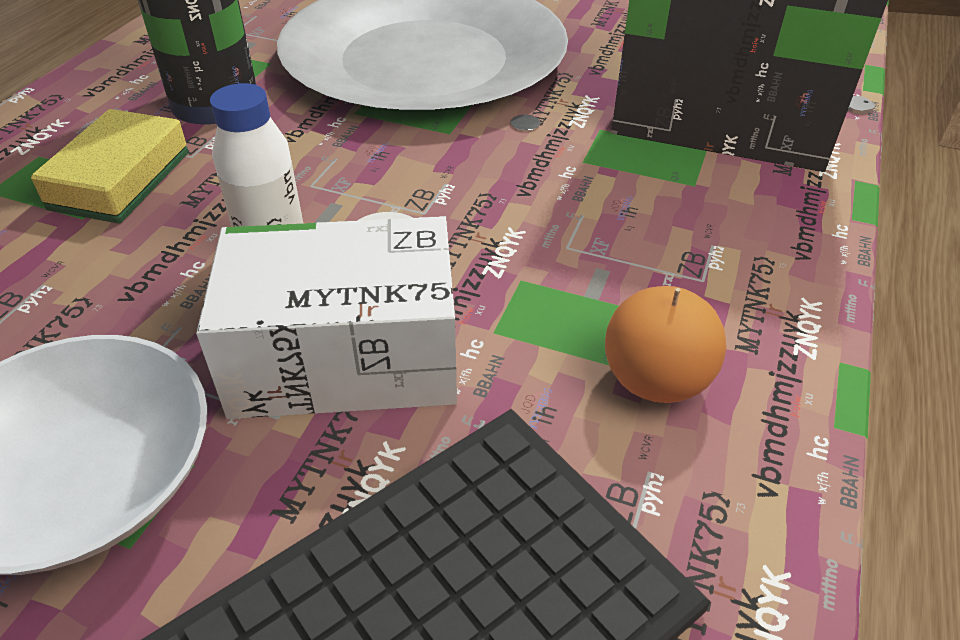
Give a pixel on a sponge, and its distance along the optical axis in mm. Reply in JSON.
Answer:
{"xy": [111, 166], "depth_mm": 526}

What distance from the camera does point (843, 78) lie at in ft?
1.723

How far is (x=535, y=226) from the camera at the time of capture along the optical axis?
20.80 inches

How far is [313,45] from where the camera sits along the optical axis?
0.687m

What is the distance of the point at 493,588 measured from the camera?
0.329 metres

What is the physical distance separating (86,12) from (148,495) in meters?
3.125

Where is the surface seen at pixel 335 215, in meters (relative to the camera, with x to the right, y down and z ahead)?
(-0.098, -0.071, 0.536)

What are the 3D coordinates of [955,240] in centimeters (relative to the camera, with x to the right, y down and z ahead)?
(120.1, -20.1, 200.4)

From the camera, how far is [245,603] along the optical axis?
324 mm

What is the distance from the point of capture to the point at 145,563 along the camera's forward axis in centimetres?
35.5

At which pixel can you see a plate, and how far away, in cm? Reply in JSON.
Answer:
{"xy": [421, 50], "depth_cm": 69.9}

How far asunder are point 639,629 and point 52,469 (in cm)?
28.4

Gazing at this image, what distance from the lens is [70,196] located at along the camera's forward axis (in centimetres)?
52.1

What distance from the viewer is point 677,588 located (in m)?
0.332

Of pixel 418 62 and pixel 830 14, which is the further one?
pixel 418 62

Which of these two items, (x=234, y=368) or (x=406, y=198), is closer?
(x=234, y=368)

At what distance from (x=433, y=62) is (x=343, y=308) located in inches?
14.77

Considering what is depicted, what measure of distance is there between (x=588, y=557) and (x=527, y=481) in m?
0.045

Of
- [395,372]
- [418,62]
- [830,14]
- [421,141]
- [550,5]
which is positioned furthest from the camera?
[550,5]
